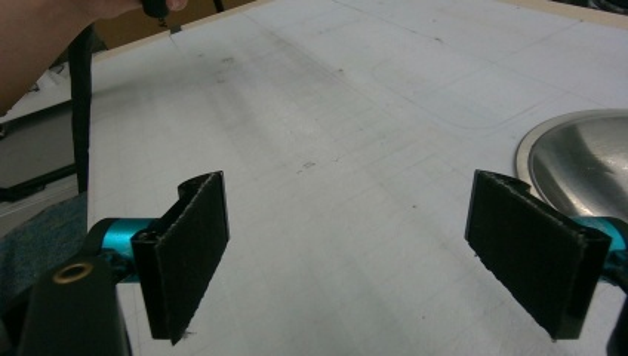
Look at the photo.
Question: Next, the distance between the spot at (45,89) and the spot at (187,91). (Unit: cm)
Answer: Approx. 224.9 centimeters.

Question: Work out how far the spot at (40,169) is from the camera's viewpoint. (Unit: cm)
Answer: Approx. 146.7 centimeters.

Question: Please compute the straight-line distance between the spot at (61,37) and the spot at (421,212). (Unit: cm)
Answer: Approx. 39.5 centimeters.

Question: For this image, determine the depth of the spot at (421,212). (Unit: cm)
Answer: Approx. 19.7 centimeters.

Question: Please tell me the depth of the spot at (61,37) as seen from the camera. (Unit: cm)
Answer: Approx. 33.4 centimeters.

